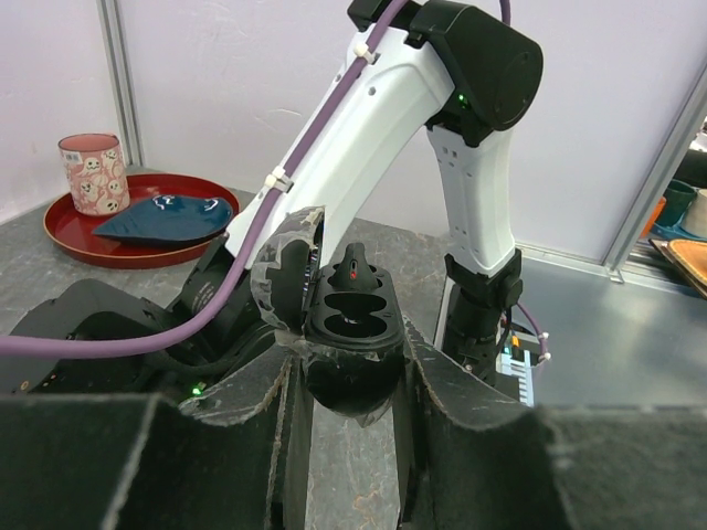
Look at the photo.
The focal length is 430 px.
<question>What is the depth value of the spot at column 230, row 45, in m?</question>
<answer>roughly 0.791 m</answer>
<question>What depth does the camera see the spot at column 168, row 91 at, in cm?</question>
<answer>roughly 87.0 cm</answer>
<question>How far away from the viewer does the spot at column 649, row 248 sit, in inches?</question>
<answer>roughly 34.6 in</answer>
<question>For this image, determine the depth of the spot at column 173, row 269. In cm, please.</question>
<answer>roughly 64.3 cm</answer>
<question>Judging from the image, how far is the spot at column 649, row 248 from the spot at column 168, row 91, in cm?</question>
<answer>roughly 103.2 cm</answer>
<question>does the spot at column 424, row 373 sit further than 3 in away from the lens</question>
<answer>yes</answer>
